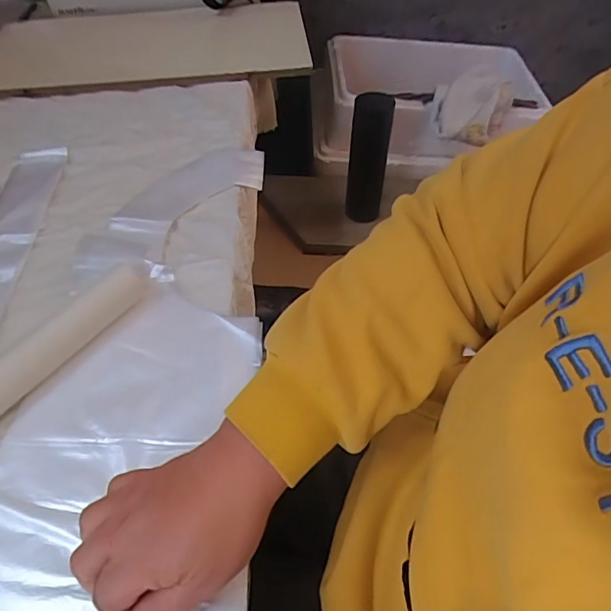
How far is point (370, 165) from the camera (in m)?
0.806
